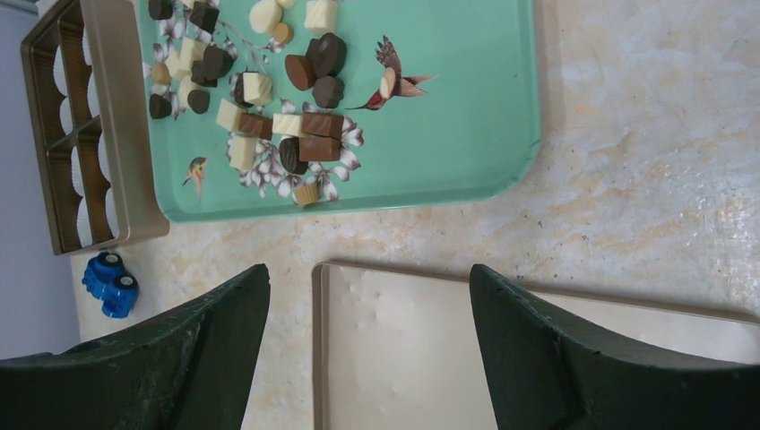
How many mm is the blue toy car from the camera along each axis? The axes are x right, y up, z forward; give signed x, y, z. (-375, -96, 537)
